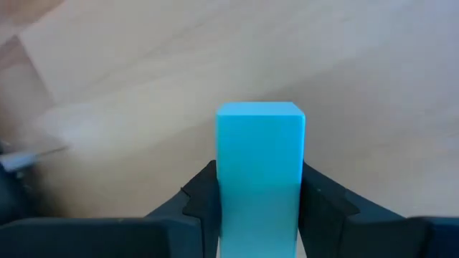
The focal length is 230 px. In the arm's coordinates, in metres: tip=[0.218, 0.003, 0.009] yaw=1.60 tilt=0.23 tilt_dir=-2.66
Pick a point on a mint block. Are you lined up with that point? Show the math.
Mint block: at (260, 154)
Where the gripper would land: (253, 172)
Error right in the image ≈ 0.002 m
Error up in the image ≈ 0.016 m
Image right, in the arm's axes = (cos(yaw), sin(yaw)) = (cos(1.60), sin(1.60)) = (-0.029, 1.000)
Image up, in the arm's axes = (-sin(yaw), cos(yaw)) = (-1.000, -0.029)
Move = error right × image right + error up × image up = 0.002 × (-0.029, 1.000) + 0.016 × (-1.000, -0.029) = (-0.016, 0.002) m
Goal = tip + move = (0.218, 0.003) + (-0.016, 0.002) = (0.202, 0.005) m
Distance to move = √((-0.016)² + 0.002²) = 0.016 m
Lined up (within 0.02 m)? 0.016 < 0.02, so yes
